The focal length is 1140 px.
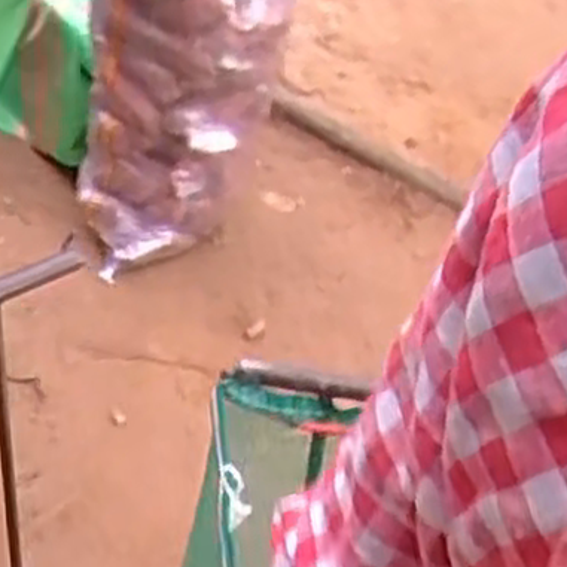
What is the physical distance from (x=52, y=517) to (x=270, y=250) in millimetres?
712

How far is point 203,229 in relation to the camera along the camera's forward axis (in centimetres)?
210.7

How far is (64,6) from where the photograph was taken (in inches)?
83.98

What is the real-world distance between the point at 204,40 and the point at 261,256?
0.465 meters

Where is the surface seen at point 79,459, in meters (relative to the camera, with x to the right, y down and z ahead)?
(-0.316, 0.272, 1.754)

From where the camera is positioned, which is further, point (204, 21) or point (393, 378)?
point (204, 21)

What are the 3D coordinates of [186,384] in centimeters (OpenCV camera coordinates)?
(-16.1, 16.7, 189.2)

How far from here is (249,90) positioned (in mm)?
1952

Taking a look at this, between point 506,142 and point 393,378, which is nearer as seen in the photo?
point 506,142

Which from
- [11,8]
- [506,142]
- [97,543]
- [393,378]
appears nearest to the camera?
[506,142]

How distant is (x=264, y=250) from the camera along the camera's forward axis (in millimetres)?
2157

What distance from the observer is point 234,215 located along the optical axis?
217.4 cm

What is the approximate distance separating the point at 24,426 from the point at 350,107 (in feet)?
3.682

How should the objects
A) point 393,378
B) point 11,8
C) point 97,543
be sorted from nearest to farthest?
point 393,378
point 11,8
point 97,543

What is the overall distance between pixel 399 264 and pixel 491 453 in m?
1.846

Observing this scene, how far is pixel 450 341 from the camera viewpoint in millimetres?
304

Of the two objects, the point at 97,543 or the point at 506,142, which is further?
the point at 97,543

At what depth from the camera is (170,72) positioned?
189.6 cm

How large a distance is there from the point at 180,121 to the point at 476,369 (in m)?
1.694

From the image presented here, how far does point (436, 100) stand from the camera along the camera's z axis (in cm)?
257.8

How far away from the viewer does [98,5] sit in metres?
1.882

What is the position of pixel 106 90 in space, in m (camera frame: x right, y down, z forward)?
(-0.304, -0.333, 1.927)

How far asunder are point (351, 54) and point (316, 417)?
191.1 cm
